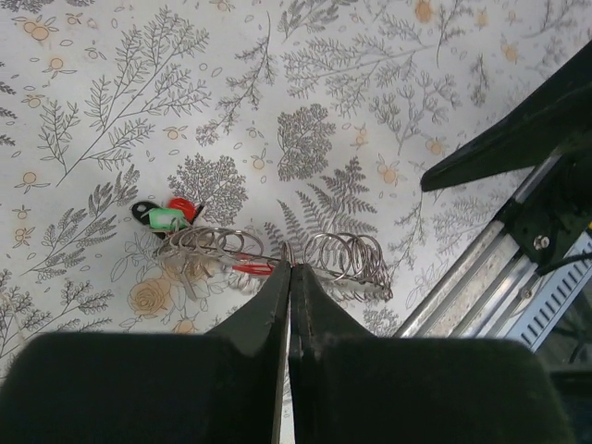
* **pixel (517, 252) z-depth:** 14.6 inches
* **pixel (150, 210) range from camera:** 10.9 inches
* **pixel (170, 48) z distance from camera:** 11.4 inches
